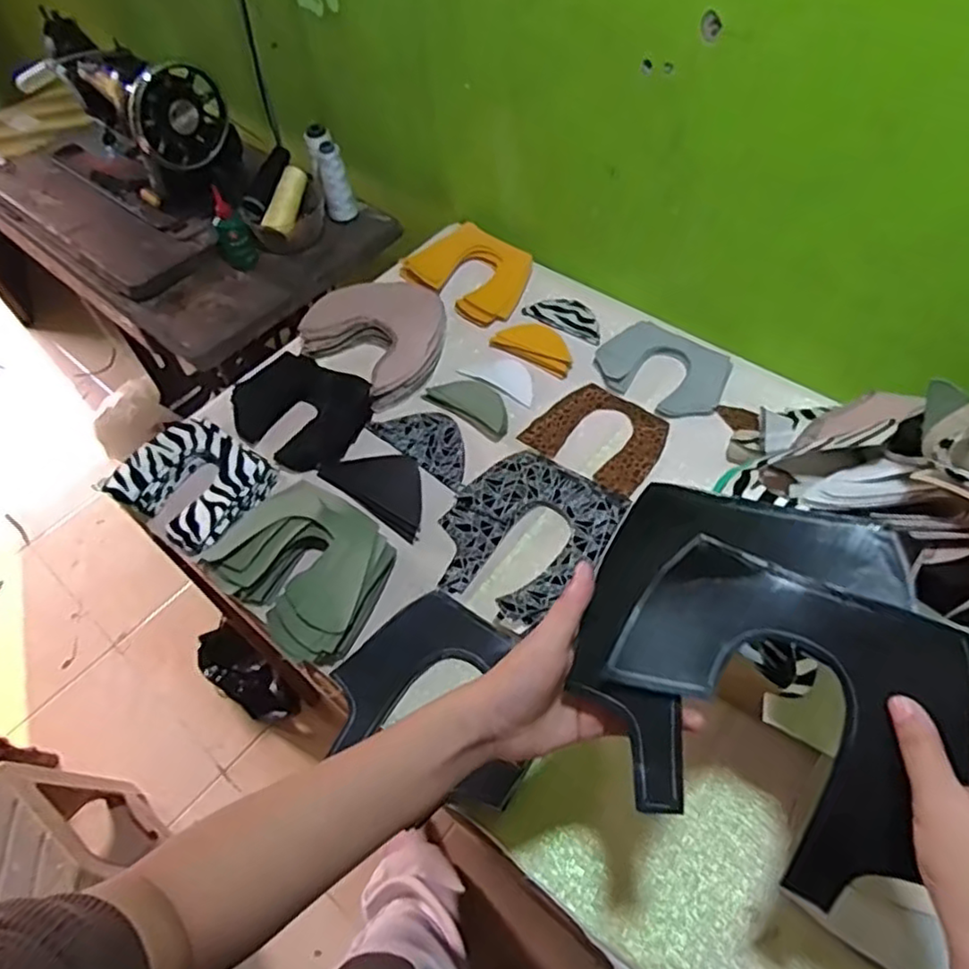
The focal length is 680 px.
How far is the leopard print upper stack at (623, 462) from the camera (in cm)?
78.4
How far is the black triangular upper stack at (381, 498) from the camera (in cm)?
76.4
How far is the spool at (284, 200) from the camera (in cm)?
100.5
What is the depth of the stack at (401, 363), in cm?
87.3
